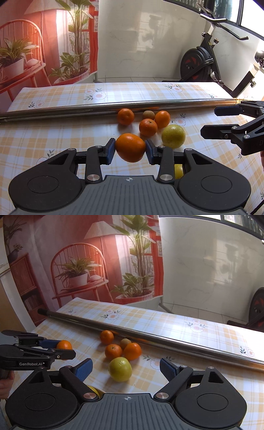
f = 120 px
how far away is the spot at 158,379 from the camera in this shot
Approximately 21.8 cm.

What's the range from the camera to the spot at 83,258?
Approximately 72.3 cm.

Okay, the small brown kiwi at 125,342 versus the yellow-green citrus at 120,369: which one's closer to the camera?
The yellow-green citrus.

Would the spot at 157,308 be more than 200 cm from the camera in this shot? True or false?
False.

